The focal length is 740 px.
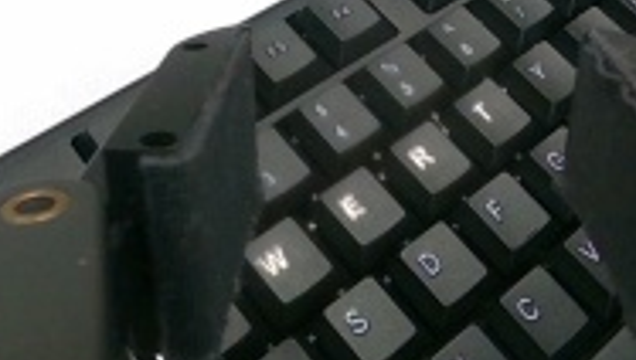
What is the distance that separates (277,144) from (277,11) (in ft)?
0.12

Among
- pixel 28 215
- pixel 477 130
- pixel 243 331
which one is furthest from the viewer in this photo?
pixel 477 130

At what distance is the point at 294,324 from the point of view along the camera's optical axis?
140 millimetres

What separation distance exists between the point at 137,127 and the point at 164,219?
0.45 inches

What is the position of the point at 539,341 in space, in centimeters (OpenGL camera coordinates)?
(4.2, -3.0, -13.8)

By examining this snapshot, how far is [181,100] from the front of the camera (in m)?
0.09

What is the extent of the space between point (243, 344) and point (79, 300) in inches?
2.82

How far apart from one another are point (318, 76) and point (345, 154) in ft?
0.07

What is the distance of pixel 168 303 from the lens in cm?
8.6

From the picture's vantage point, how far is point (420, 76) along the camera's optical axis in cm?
16.3

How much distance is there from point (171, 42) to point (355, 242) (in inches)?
3.12

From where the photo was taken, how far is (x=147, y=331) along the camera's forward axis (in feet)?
0.28

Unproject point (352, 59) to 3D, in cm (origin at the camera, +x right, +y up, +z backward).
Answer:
(0.8, 2.8, -17.0)

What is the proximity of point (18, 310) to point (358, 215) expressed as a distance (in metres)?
0.09

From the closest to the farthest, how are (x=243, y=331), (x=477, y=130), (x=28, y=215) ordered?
(x=28, y=215) → (x=243, y=331) → (x=477, y=130)

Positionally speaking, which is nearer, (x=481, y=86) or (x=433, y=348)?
(x=433, y=348)

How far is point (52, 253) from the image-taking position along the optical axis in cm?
7.3

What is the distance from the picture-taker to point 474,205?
15.0cm

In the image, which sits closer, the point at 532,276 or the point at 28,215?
the point at 28,215

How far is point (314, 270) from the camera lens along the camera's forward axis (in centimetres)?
14.1

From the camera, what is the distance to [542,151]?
0.514 feet

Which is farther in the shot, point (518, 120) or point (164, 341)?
point (518, 120)

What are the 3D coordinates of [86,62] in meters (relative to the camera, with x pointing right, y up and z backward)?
(-0.057, 0.029, -0.185)
